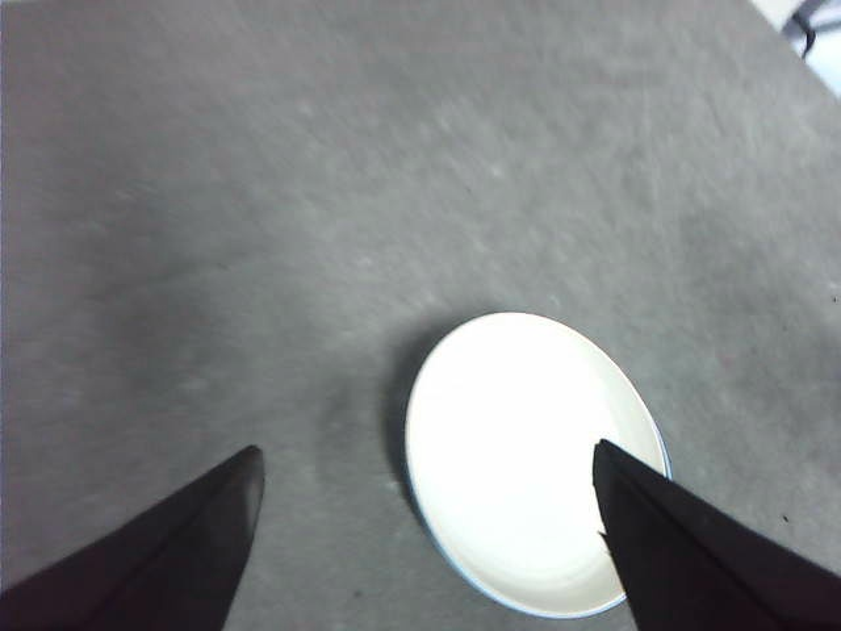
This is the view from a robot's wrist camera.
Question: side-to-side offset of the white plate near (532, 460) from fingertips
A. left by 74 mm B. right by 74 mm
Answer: B.

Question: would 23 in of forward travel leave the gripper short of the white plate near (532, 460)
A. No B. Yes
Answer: A.

